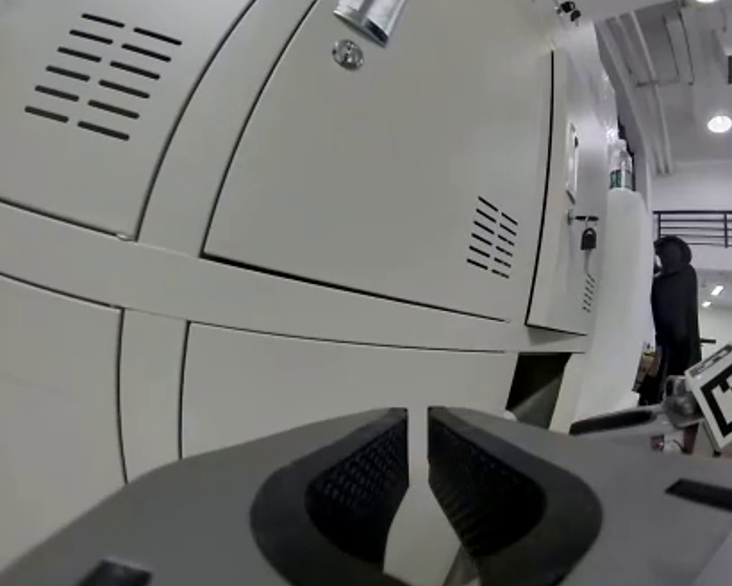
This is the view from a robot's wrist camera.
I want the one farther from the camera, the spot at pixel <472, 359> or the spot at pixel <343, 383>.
spot at pixel <472, 359>
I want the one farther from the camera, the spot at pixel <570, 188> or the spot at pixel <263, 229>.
spot at pixel <570, 188>
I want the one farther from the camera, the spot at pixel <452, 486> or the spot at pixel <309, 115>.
spot at pixel <309, 115>
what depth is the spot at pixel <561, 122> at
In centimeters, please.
25.1
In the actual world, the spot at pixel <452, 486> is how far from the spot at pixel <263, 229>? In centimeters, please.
14.2
